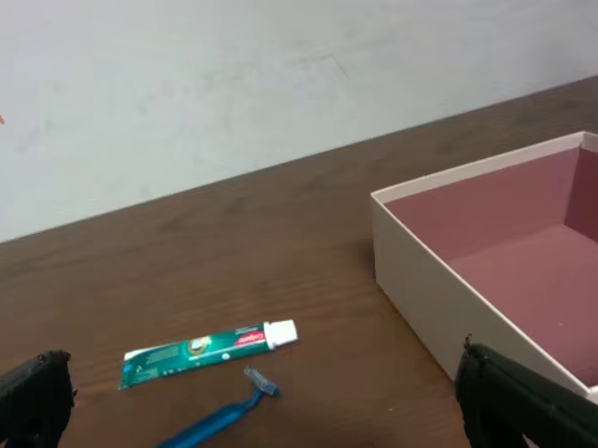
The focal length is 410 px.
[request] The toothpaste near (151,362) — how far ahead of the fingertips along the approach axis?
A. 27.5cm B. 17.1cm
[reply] B.
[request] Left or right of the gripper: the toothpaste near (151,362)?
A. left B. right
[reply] A.
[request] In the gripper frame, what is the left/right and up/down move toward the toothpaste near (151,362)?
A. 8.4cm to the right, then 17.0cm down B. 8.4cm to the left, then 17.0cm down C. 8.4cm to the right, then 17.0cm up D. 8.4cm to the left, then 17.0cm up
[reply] B.
